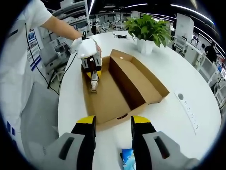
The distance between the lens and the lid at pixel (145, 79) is 32.5cm.
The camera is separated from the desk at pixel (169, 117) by 21.6cm.
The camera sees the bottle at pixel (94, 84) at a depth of 30.9cm.
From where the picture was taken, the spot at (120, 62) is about 35.8cm away.
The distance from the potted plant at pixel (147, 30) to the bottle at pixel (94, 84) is 46.6cm.
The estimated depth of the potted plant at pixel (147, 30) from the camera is 35.4cm.
